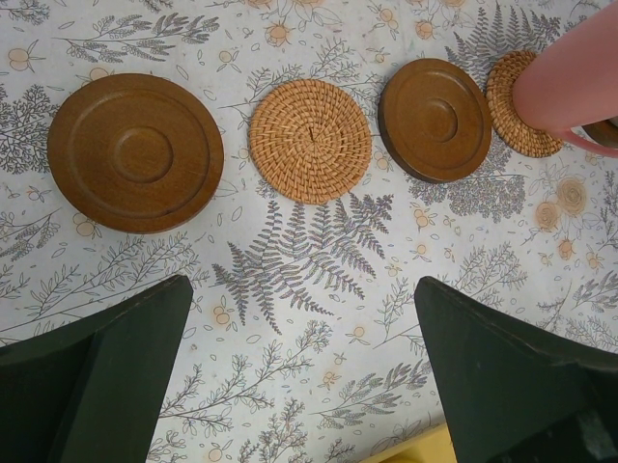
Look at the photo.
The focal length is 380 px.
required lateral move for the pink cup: Right
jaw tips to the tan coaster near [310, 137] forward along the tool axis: 16.5cm
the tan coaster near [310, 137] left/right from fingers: Right 0.3cm
